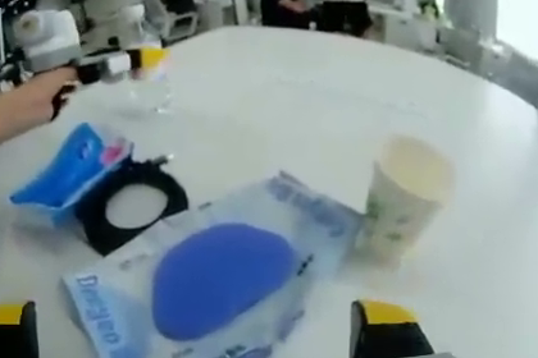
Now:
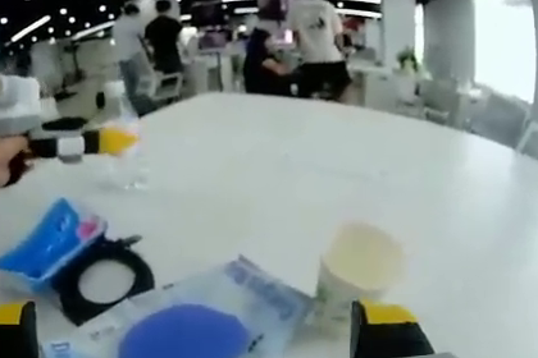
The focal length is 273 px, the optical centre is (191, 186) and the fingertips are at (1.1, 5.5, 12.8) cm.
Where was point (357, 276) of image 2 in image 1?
[415, 185]
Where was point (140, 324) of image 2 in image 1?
[176, 248]
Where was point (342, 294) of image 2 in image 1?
[396, 208]
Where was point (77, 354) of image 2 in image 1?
[106, 289]
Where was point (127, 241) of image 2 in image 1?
[156, 161]
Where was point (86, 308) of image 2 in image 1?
[114, 235]
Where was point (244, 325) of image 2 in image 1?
[291, 245]
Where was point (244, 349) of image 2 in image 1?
[292, 272]
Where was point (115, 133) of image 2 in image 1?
[153, 50]
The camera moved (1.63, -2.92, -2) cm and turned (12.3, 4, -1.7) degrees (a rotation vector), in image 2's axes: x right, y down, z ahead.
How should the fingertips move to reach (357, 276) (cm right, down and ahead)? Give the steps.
In image 1: (415, 185)
Lens distortion: too large to triangulate
Estimated depth ≈ 15.1 cm
Right of the camera ≈ 11.2 cm
Down from the camera ≈ 6.1 cm
Offset = (right, down, depth) - fingertips = (11.2, 6.1, 15.1) - (1.1, 5.5, 12.8) = (10.1, 0.6, 2.3) cm
Is that point where the fingertips would close? no
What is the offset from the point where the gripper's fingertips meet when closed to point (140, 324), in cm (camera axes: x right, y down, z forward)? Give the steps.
In image 1: (176, 248)
Lens distortion: too large to triangulate
Estimated depth ≈ 21.1 cm
Right of the camera ≈ -4.4 cm
Down from the camera ≈ 11.9 cm
Offset = (right, down, depth) - fingertips = (-4.4, 11.9, 21.1) - (1.1, 5.5, 12.8) = (-5.5, 6.4, 8.3) cm
Is that point where the fingertips would close? no
